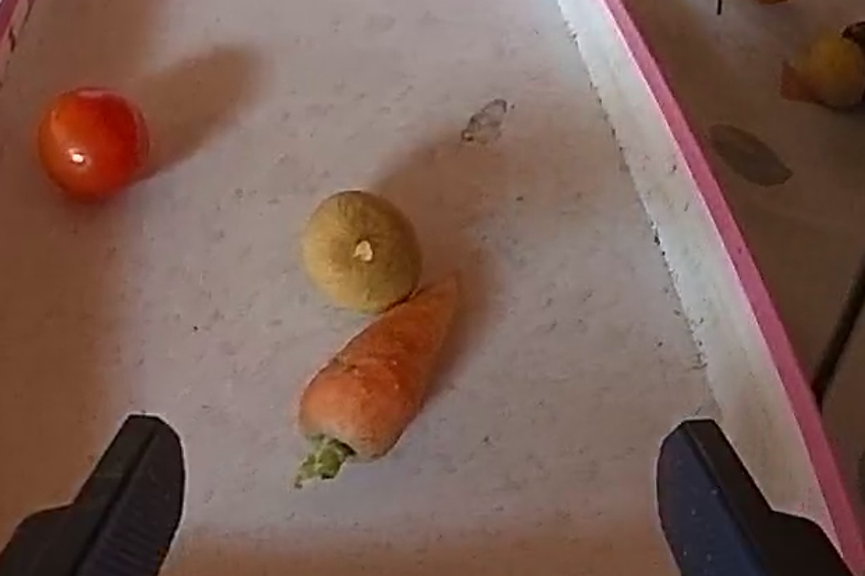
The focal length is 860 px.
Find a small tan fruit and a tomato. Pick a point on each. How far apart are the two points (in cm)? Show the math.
Small tan fruit: at (364, 251), depth ≈ 18.5 cm
Tomato: at (92, 142), depth ≈ 19.9 cm
Difference in the image plane ≈ 7.2 cm
Depth difference = 19.9 − 18.5 = 1.4 cm
Straight-line distance = √(difference in the image plane² + depth difference²) = √(7.2² + 1.4²) = 7.3 cm
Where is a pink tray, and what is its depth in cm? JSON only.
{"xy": [705, 195], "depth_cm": 20.8}
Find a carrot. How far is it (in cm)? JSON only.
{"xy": [380, 379], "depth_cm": 16.6}
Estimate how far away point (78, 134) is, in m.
0.197
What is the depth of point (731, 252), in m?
0.194
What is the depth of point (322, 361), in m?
0.189
